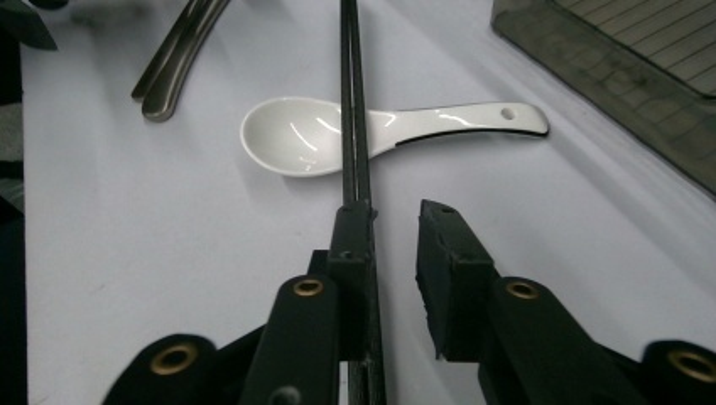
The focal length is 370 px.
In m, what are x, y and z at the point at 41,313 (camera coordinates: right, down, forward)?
(-0.135, 0.047, 0.156)

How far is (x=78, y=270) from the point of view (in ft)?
0.538

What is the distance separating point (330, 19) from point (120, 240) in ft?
0.567

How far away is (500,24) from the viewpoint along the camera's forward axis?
193 millimetres

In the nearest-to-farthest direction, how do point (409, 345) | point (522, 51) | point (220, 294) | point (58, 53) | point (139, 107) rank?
point (409, 345)
point (220, 294)
point (522, 51)
point (139, 107)
point (58, 53)

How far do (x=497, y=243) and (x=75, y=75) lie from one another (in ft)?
0.905

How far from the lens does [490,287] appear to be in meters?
0.070

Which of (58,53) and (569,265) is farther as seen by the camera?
(58,53)

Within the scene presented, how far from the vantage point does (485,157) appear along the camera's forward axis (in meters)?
0.162

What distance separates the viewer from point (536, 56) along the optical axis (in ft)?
0.594

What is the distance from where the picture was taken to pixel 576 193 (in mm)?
147

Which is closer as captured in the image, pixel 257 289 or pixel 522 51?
pixel 257 289

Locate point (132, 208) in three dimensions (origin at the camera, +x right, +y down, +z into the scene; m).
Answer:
(-0.109, 0.003, 0.177)

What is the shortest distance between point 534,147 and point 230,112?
0.155 meters

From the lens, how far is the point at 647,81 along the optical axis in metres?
0.138

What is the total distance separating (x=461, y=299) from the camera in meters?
0.072

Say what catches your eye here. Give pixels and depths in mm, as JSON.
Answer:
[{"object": "chopsticks", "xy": [355, 102], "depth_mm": 168}]

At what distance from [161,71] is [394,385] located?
21.5 centimetres
